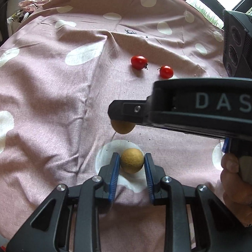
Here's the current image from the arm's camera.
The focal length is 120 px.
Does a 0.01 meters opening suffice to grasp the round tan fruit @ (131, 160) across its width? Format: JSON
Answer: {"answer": false}
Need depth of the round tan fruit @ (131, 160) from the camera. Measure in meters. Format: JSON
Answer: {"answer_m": 0.108}
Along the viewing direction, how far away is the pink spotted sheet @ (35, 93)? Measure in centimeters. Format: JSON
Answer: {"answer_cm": 10.7}
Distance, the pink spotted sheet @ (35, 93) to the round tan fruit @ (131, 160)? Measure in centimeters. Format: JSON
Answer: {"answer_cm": 14.1}
